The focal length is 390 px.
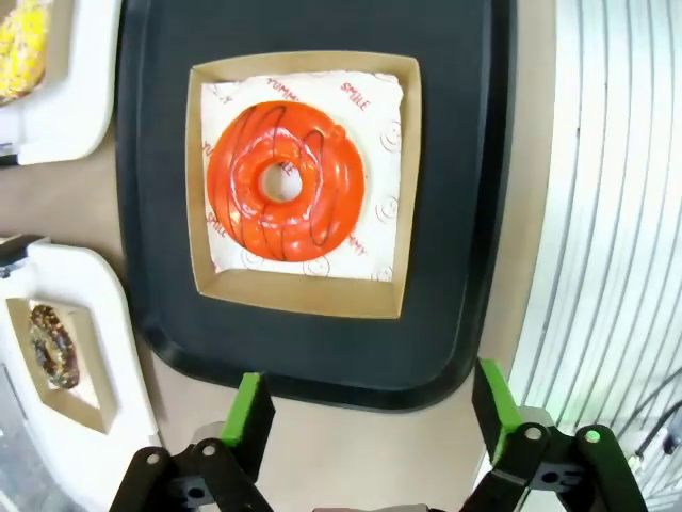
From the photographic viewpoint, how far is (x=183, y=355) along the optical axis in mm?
305

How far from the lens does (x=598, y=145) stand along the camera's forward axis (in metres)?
0.211

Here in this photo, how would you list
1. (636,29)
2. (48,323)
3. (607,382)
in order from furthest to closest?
(48,323) → (607,382) → (636,29)

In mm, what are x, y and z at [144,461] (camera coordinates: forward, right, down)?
(89, -56, 56)

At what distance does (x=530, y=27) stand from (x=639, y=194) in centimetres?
14.1

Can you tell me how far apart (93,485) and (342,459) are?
0.437m

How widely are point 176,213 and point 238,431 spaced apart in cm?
20.6

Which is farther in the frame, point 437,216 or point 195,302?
point 195,302

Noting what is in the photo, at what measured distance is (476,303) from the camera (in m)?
0.243

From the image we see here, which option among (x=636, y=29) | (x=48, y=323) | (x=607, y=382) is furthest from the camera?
(x=48, y=323)

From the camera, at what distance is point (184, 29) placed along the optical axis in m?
0.225

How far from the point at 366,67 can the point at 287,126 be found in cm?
6.0

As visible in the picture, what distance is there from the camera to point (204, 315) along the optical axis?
11.46 inches

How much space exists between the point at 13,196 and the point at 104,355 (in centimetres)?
20.4

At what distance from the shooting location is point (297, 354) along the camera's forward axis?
28.6 cm

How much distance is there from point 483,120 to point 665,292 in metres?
0.210

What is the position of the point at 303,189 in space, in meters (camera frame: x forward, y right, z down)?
(0.219, -0.022, -0.042)

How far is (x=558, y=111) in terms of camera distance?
210 mm

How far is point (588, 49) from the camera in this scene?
7.60 inches

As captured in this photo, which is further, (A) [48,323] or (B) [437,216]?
(A) [48,323]

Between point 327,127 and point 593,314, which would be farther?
point 593,314

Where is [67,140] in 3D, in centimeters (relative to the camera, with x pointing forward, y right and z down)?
(24.6, -22.1, -9.8)

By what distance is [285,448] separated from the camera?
1.056 feet
